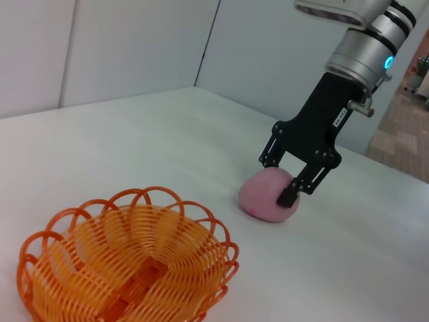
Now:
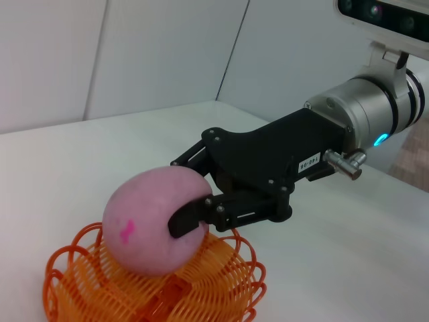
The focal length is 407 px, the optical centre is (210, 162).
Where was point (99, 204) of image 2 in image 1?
[76, 191]
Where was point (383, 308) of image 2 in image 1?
[354, 283]
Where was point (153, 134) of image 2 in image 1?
[131, 121]
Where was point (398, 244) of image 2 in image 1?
[371, 222]
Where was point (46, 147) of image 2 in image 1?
[21, 136]
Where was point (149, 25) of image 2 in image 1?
[123, 10]
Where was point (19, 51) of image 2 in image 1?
out of view
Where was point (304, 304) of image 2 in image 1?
[278, 281]
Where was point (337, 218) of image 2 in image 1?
[312, 199]
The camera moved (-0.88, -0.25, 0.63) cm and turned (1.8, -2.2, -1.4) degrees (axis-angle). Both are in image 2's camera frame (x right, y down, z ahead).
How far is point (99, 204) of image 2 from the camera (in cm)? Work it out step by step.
Same point in image 1: (76, 191)
Lens distortion: small
Corrected for the turn = (76, 191) rotated by (-1.8, 2.2, 1.4) degrees = (92, 200)
Parallax in x = 92 - 99 = -7 px, too small to triangulate
Depth: about 38.2 cm
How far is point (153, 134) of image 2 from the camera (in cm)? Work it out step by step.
Same point in image 1: (131, 121)
Lens distortion: small
Corrected for the turn = (131, 121) rotated by (-1.8, 2.2, 1.4) degrees = (148, 132)
Parallax in x = 148 - 153 = -5 px, too small to triangulate
Depth: about 59.0 cm
